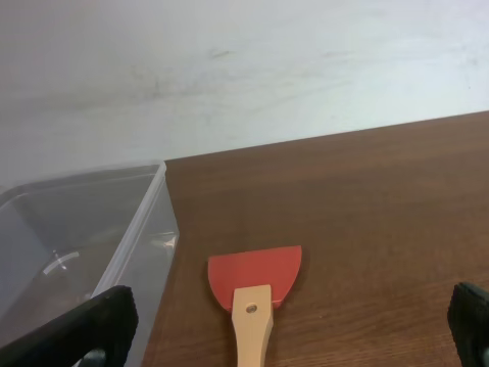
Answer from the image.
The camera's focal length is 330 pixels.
Relative to my fingers, the wooden handle located at [251, 297] is on my left.
The gap between the jaw tips and the orange scraper located at [251, 276] is about 23.9 cm.
The axial distance from the jaws to the wooden handle located at [251, 297] is 15.3 cm.
The axial distance from the jaws to the container located at [72, 234] is 26.6 cm.
The TCP must translate sideways to align with the container located at [72, 234], by 27.5 cm left.
